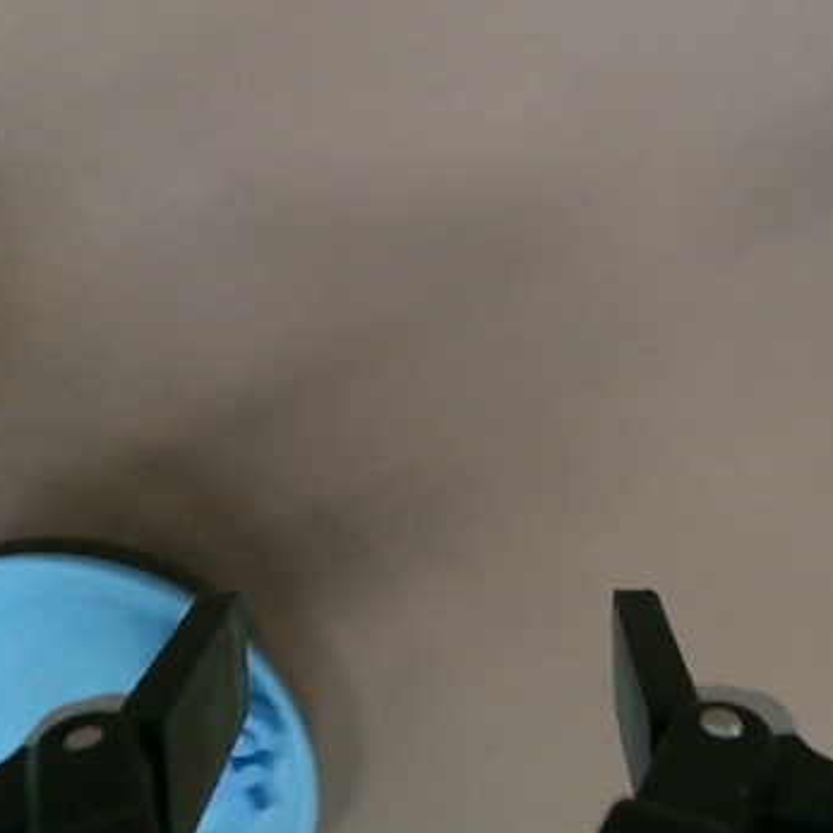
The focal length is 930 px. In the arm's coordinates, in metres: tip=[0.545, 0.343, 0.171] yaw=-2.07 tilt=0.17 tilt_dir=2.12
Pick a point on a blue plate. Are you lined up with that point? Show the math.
Blue plate: at (1, 642)
Going straight down, the gripper lands at: (494, 328)
Error right in the picture ≈ -0.201 m
Error up in the picture ≈ -0.132 m
Picture right, in the arm's axes = (cos(yaw), sin(yaw)) = (cos(-2.07), sin(-2.07)) = (-0.479, -0.878)
Picture up, in the arm's axes = (-sin(yaw), cos(yaw)) = (0.878, -0.479)
Move = error right × picture right + error up × picture up = -0.201 × (-0.479, -0.878) + (-0.132) × (0.878, -0.479) = (-0.020, 0.240) m
Target = tip + move = (0.545, 0.343) + (-0.020, 0.240) = (0.525, 0.583) m
Distance to move = √((-0.020)² + 0.240²) = 0.241 m
Lined up (within 0.02 m)? 0.241 ≥ 0.02, so no
